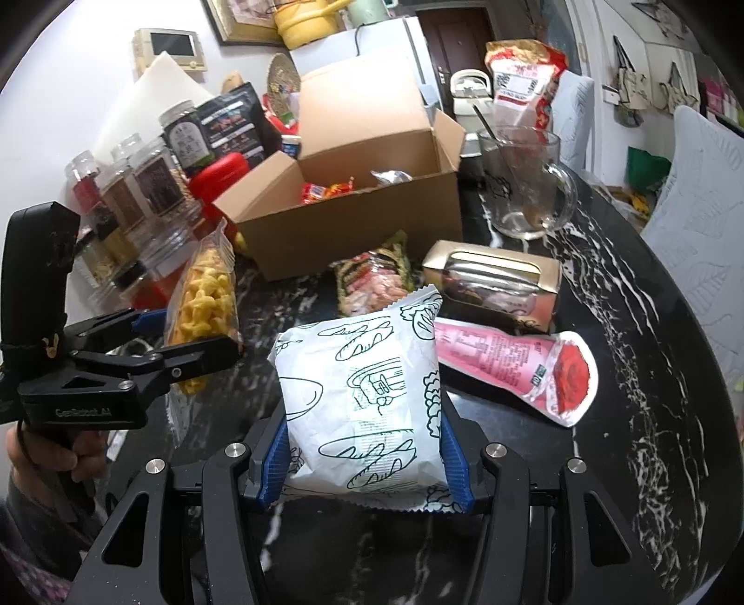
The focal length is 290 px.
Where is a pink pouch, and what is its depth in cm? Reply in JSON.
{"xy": [551, 373], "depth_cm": 15.6}
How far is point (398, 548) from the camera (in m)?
0.118
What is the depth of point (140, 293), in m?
0.294
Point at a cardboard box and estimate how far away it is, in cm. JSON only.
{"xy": [362, 114], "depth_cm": 40.0}
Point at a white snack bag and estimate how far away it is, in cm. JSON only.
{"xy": [360, 381], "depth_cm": 9.8}
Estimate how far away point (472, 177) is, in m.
0.380
